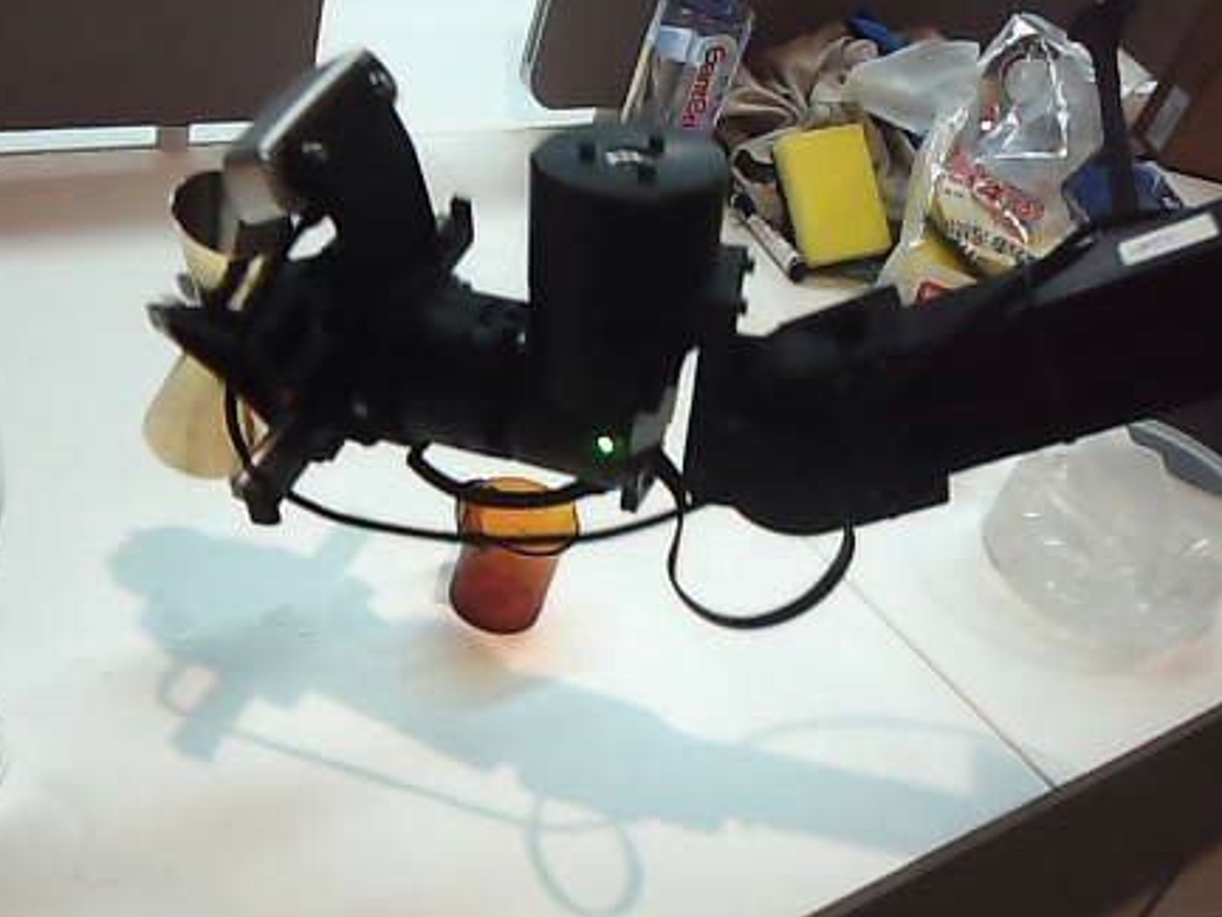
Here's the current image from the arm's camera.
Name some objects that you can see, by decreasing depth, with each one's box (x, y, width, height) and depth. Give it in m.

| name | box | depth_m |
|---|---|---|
| brown cloth | [717, 23, 197, 203] | 1.088 |
| yellow sponge | [773, 124, 119, 141] | 1.016 |
| silver plastic bag | [883, 14, 218, 288] | 0.976 |
| amber glass cup | [449, 477, 130, 158] | 0.645 |

